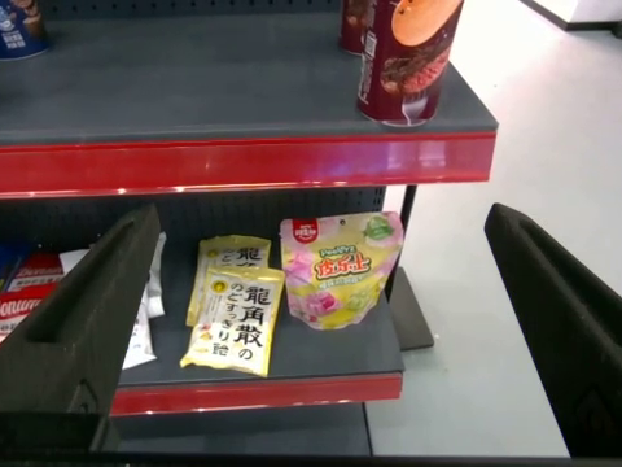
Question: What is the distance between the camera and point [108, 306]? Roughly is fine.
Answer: about 90 millimetres

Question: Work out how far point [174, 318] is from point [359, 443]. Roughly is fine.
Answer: about 551 millimetres

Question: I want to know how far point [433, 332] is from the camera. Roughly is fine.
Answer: about 1270 millimetres

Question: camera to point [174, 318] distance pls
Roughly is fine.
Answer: about 691 millimetres

